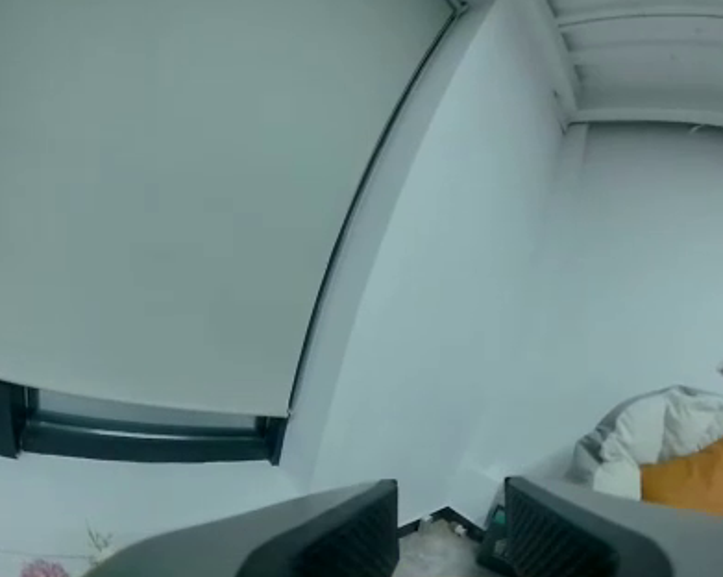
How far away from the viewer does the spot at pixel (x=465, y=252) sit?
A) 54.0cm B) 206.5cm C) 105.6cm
C
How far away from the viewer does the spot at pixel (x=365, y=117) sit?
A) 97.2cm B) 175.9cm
A
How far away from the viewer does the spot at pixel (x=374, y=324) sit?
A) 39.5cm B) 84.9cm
B
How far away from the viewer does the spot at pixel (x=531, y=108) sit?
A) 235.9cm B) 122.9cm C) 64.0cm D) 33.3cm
B
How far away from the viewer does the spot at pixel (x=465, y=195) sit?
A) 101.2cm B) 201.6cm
A
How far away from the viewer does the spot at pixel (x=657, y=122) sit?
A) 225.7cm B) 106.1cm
B
